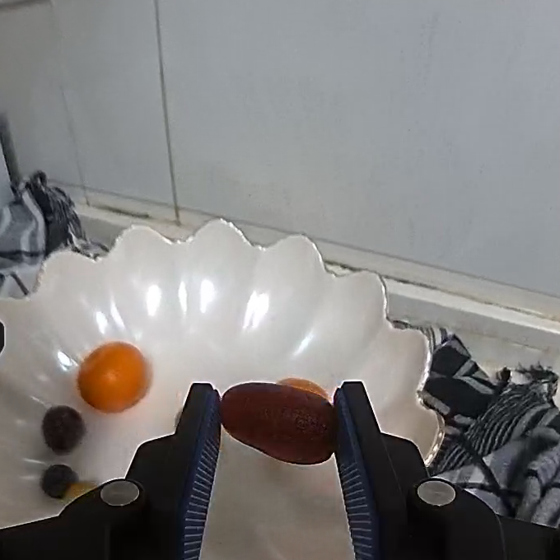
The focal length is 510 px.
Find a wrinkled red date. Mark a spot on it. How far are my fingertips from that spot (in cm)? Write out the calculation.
Where the fingertips would meet: pixel (280, 400), depth: about 12.9 cm
Wrinkled red date: pixel (279, 422), depth: about 11.8 cm
Ahead = object depth - fingertip depth = 11.8 - 12.9 = -1.1 cm
Right of the fingertips: about 0.0 cm
Down from the fingertips: about 0.2 cm
Straight-line distance = sqrt(ahead^2 + right^2 + down^2) = sqrt((-1.1)^2 + 0.0^2 + 0.2^2) = 1.1 cm
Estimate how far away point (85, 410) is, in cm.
30.5
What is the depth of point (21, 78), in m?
0.404
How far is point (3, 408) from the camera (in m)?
0.273
